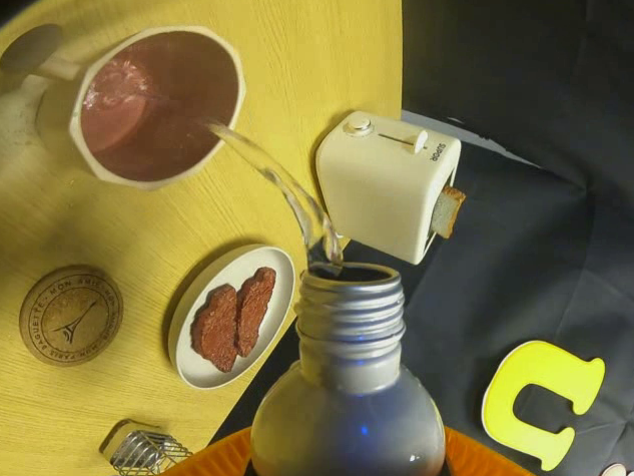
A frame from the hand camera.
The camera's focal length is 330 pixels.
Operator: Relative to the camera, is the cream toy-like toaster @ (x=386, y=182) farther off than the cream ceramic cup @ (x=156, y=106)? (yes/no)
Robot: Yes
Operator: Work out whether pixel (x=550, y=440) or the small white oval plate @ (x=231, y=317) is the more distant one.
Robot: Pixel (x=550, y=440) is deeper.
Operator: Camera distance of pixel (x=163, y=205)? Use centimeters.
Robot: 24.4 cm.
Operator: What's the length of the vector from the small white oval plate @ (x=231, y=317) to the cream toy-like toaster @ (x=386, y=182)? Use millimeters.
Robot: About 245 mm.
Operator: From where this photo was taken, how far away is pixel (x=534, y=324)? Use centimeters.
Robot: It's 60.2 cm away.
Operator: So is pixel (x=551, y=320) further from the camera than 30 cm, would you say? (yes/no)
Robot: Yes
